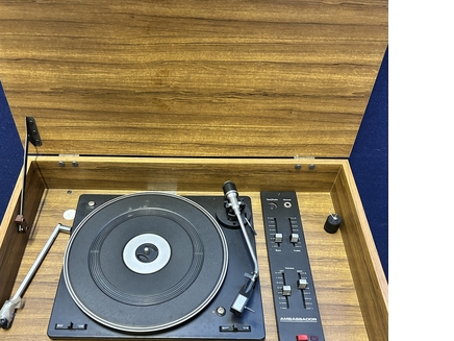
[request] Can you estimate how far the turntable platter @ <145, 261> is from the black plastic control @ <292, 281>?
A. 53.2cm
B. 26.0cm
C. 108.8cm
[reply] B.
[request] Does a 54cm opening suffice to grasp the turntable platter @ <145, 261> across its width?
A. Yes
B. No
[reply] A.
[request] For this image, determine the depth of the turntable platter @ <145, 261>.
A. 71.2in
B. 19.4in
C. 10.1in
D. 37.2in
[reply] D.
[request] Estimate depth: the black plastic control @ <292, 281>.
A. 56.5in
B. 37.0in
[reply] B.
